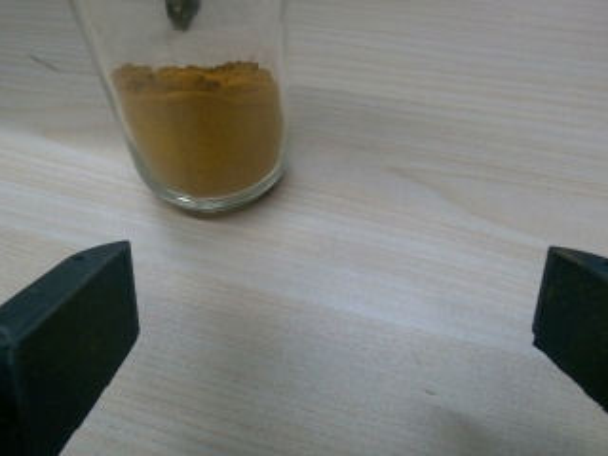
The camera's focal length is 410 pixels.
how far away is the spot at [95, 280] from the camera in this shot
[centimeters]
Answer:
7 centimeters
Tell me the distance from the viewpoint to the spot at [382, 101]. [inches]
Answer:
9 inches
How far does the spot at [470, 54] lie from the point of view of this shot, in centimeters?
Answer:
28 centimeters
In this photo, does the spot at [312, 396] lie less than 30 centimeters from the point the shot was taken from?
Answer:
yep
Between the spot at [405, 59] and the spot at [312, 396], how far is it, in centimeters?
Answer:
23 centimeters
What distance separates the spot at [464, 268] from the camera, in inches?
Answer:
6 inches
